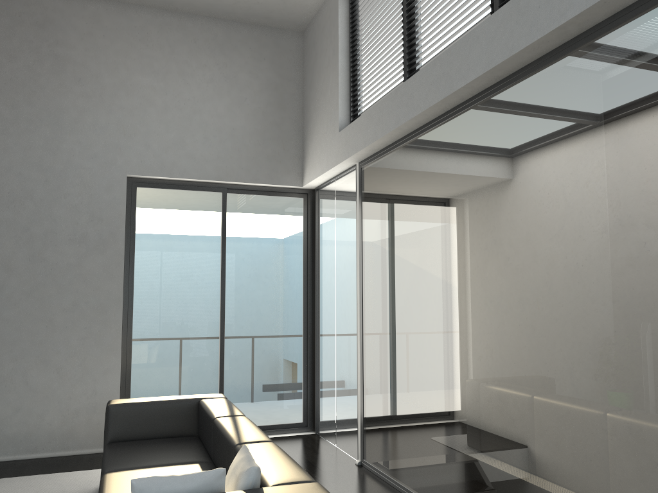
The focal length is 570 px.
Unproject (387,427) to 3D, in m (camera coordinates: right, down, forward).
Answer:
(0.47, 1.44, 4.52)

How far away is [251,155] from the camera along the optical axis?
6.20m

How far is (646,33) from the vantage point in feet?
7.77

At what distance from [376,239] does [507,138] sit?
1.81 m

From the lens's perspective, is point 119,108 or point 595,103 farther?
point 119,108

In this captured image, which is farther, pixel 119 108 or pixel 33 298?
pixel 119 108

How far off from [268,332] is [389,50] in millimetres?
3209

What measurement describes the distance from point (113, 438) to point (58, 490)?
1.94 feet

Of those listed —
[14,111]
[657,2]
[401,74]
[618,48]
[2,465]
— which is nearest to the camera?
[657,2]

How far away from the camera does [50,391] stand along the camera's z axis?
5.33 m

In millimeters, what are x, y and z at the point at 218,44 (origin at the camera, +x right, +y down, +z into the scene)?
(-1196, -2193, 6183)

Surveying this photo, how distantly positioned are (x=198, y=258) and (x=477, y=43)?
3.77 metres

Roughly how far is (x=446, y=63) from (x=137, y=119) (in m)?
3.52

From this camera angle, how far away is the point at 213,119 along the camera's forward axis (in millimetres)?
6087

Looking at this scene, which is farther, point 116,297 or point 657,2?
point 116,297

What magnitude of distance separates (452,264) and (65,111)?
4137 mm

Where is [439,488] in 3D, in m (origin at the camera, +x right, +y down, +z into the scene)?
(0.73, 1.61, 3.78)

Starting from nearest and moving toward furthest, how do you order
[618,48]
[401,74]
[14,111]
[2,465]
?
[618,48] → [401,74] → [2,465] → [14,111]

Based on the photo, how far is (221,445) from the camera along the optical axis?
3.41 metres

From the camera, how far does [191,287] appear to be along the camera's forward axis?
595 cm

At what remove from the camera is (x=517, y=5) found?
2923 millimetres

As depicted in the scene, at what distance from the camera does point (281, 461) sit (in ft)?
8.96

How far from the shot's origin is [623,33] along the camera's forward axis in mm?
2480
